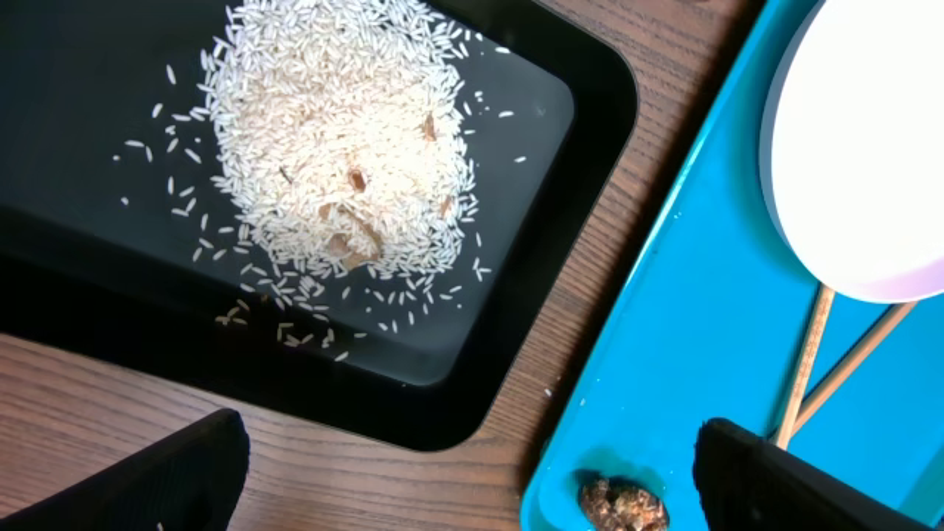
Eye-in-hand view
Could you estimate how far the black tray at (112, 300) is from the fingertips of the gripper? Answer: 0.191 metres.
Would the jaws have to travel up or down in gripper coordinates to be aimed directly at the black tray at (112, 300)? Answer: Down.
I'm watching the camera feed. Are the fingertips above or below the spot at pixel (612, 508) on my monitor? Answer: Above.
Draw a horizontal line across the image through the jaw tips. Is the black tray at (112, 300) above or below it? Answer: Above.
